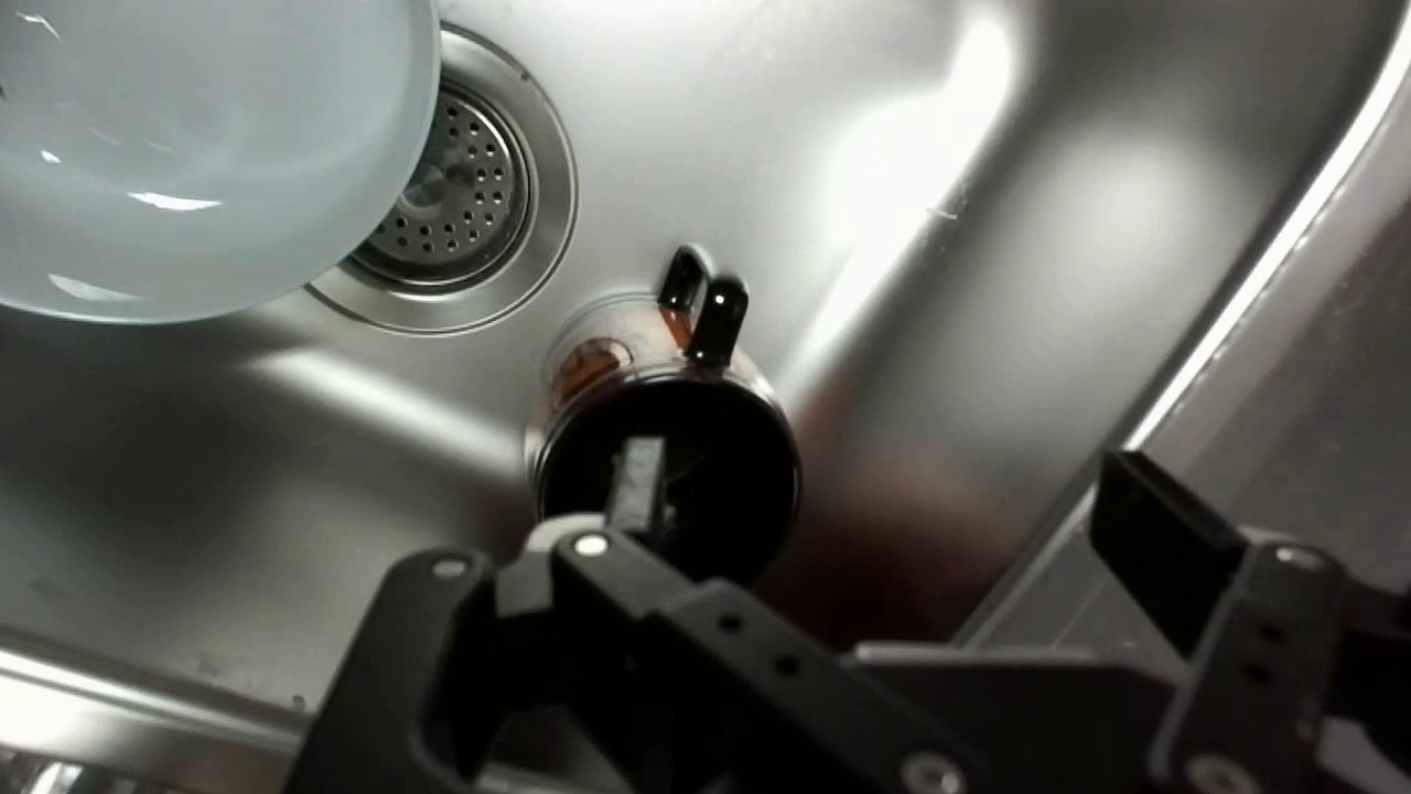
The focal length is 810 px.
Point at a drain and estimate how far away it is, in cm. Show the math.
Location: (443, 238)
Edge pixels: (417, 285), (503, 121)
Size in pixels = √((503 − 417)² + (285 − 121)²) = 185 px
True size ≈ 7.3 cm
Distance from the camera = focal length × true size / size in pixels = 810 × 7.3 / 185 = 32.0 cm
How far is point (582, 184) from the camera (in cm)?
32.3
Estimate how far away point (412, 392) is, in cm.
33.8
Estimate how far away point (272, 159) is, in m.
0.293
